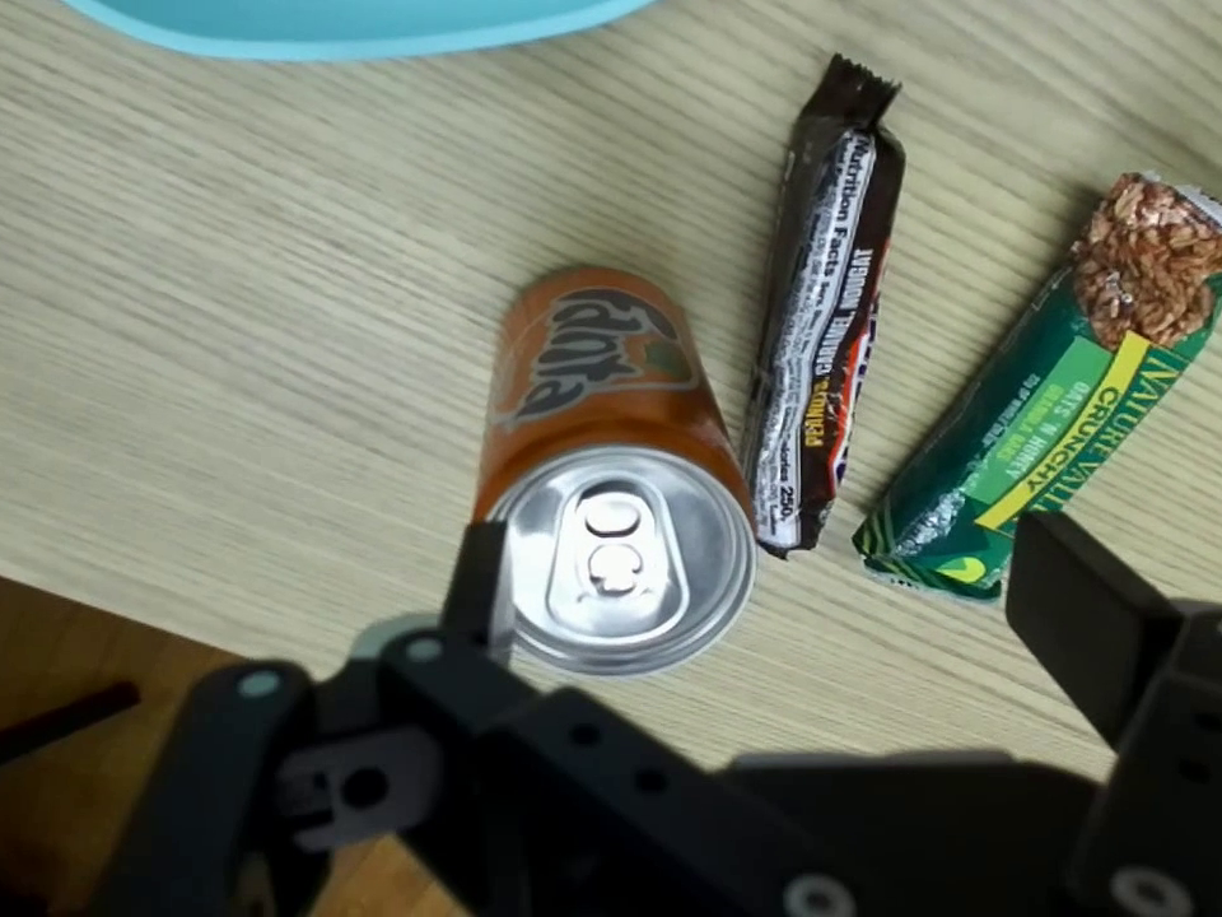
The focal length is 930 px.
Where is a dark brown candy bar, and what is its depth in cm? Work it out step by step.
Location: (828, 320)
Opposite edges: (777, 555), (862, 67)
Size in the image = sqrt((862 - 777)^2 + (555 - 67)^2) = 495 px
Actual size ≈ 12.9 cm
Distance from the camera = focal length * actual size / size in the image = 930 * 12.9 / 495 = 24.2 cm
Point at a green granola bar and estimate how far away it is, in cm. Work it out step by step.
Location: (1063, 395)
Opposite edges: (1000, 342), (1117, 447)
Size in the image = sqrt((1117 - 1000)^2 + (447 - 342)^2) = 157 px
Actual size ≈ 4.3 cm
Distance from the camera = focal length * actual size / size in the image = 930 * 4.3 / 157 = 25.5 cm
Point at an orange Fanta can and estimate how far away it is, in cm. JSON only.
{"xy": [592, 371], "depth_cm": 19.4}
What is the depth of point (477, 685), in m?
0.109
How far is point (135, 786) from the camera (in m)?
1.333
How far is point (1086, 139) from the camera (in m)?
0.242
